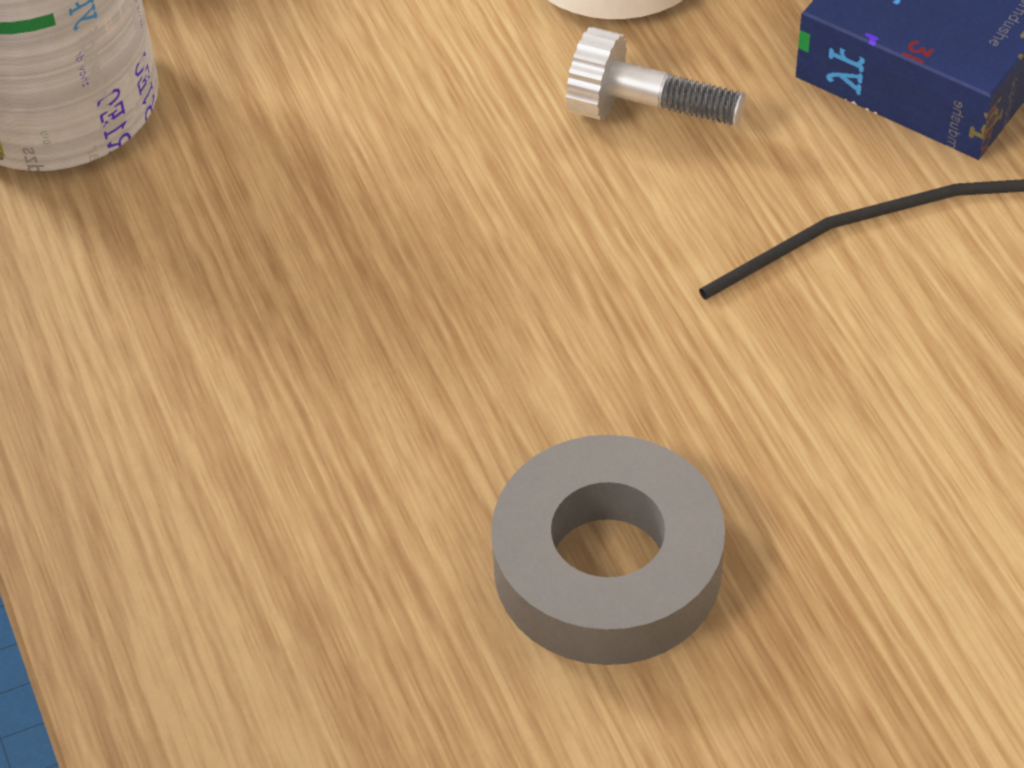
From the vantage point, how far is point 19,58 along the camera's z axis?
0.725 meters

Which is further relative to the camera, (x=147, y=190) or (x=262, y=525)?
(x=147, y=190)

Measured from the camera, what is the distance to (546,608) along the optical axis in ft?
2.111

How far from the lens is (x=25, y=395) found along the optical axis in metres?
0.717

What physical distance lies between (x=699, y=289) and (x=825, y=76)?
98mm

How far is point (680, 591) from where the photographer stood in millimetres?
646

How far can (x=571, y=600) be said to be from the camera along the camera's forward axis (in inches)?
25.39

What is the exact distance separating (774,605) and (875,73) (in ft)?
0.645

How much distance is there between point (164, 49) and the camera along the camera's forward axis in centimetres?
80.6

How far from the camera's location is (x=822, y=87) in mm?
784

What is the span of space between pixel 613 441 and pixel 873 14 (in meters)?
0.184

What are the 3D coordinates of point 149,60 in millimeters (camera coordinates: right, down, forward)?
(-119, -106, 771)

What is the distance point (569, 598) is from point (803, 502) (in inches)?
3.29

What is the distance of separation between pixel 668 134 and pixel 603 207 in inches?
1.52

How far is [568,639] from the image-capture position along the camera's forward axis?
2.123 feet

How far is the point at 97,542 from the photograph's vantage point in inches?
26.92

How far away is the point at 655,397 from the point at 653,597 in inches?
3.35

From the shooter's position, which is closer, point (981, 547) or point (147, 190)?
point (981, 547)

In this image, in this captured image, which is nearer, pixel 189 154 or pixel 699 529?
pixel 699 529

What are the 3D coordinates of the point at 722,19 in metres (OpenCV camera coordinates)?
(0.072, -0.125, 0.807)

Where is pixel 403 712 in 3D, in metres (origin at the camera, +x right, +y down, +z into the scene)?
(-0.030, 0.090, 0.647)
